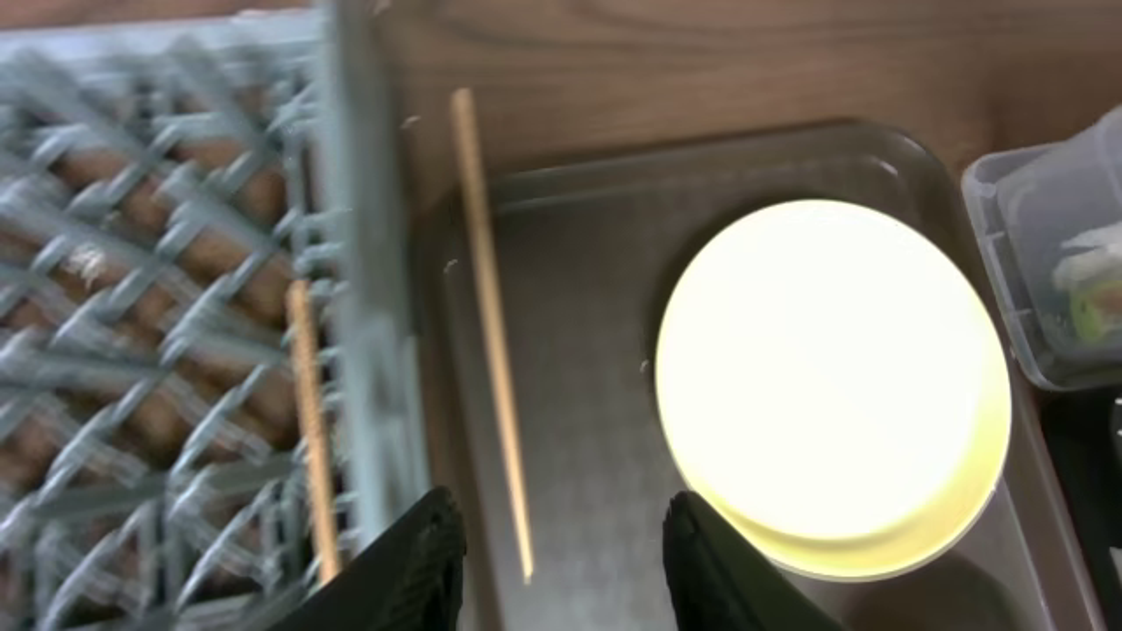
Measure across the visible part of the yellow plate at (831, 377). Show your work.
Real size ≈ 18.6 cm
Edge pixels: (696, 258), (975, 517)
Size in pixels = √((975 − 696)² + (517 − 258)²) = 381 px
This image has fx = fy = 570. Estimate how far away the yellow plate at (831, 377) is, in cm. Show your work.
Distance from the camera = focal length × real size / size in pixels = 570 × 18.6 / 381 = 27.8 cm
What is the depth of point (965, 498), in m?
0.281
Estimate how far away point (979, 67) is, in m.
0.351
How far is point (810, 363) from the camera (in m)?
0.298
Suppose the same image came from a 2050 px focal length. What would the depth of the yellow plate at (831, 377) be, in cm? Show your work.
Distance from the camera = focal length × real size / size in pixels = 2050 × 18.6 / 381 = 100.1 cm
